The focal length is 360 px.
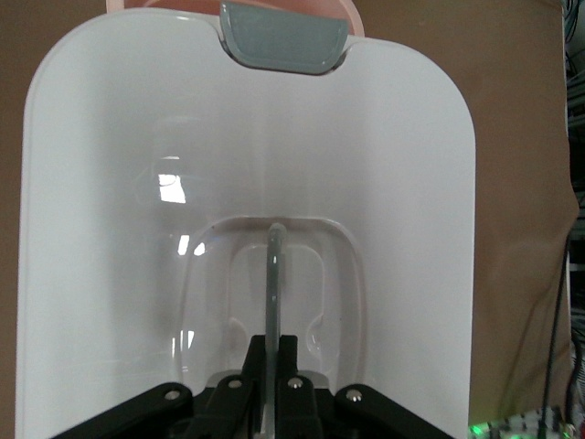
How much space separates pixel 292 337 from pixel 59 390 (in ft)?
0.353

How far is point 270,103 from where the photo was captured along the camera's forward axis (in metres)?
0.186

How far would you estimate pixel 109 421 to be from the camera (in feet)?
0.317

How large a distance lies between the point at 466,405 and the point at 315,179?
15.5 centimetres

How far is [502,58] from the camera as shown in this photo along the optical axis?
632 mm

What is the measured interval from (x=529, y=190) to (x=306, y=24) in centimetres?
63.8

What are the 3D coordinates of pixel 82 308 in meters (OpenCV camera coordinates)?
(-0.100, 0.040, 0.165)

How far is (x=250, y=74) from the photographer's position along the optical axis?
180 millimetres

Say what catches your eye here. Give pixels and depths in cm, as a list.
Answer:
- lid (111, 230): 17.2 cm

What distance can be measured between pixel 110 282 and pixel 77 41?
0.110 metres

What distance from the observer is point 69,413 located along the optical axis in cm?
15.9

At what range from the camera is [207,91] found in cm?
17.8

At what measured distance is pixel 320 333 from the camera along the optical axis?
210mm

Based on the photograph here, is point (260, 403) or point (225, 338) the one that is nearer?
point (260, 403)

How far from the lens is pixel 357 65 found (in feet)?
0.615

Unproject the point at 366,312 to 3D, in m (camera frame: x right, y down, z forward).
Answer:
(0.042, 0.053, 0.210)

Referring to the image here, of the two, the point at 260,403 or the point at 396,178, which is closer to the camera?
the point at 260,403

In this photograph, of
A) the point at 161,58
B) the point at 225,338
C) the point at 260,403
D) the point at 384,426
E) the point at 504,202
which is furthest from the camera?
the point at 504,202
